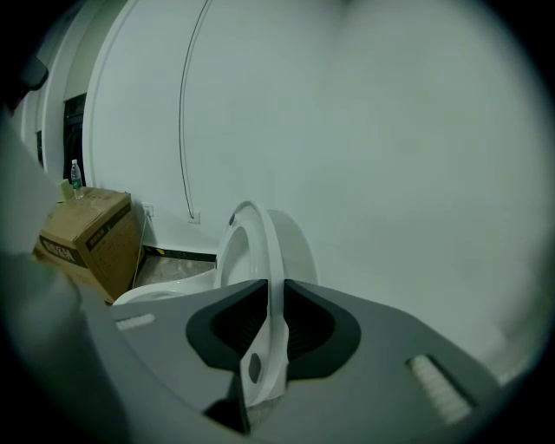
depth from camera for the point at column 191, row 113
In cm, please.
46.9
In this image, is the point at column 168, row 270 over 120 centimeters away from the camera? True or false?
false
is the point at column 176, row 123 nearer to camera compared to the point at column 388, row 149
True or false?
false
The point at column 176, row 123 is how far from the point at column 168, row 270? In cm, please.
92.7
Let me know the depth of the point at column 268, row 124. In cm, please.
60.0
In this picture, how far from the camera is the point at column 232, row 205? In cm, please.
77.3
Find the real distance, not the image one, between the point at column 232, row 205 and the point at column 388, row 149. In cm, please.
76.8
